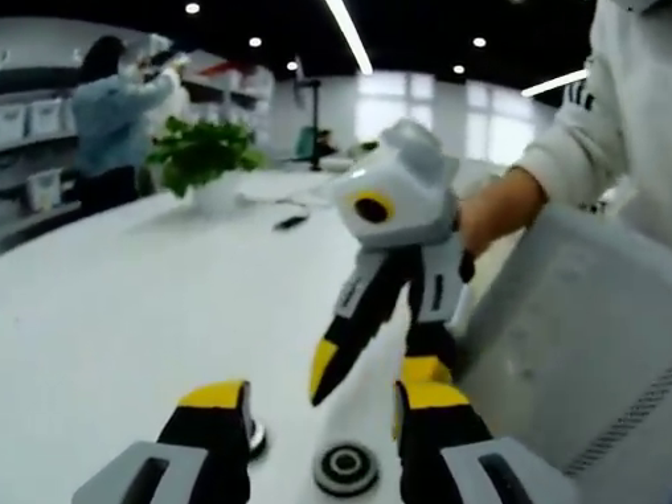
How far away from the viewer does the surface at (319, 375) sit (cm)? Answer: It's roughly 18.6 centimeters from the lens.
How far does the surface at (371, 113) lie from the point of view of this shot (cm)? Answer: Around 475.2 centimeters.
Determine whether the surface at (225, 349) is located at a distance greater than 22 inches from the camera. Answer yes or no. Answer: No
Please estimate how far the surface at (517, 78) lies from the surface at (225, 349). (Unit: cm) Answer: Straight line: 600.5 centimeters.
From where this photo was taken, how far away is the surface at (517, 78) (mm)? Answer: That's 3722 millimeters.
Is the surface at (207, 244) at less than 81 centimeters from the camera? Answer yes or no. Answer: Yes
